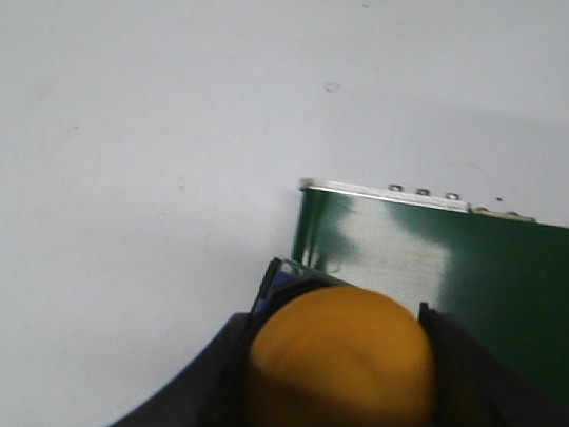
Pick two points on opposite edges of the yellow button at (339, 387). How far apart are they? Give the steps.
Actual span: about 3.8 cm
Edges: (247, 387), (433, 387)
Span in pixels = 433 - 247 = 186 px
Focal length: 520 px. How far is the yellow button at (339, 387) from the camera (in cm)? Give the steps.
Distance from the camera = focal length * actual span / span in pixels = 520 * 3.8 / 186 = 10.6 cm
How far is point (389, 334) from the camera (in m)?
0.11
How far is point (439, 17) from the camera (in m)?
0.33
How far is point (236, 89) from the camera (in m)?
0.32
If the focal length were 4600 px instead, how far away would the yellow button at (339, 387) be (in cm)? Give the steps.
Distance from the camera = focal length * actual span / span in pixels = 4600 * 3.8 / 186 = 94.0 cm
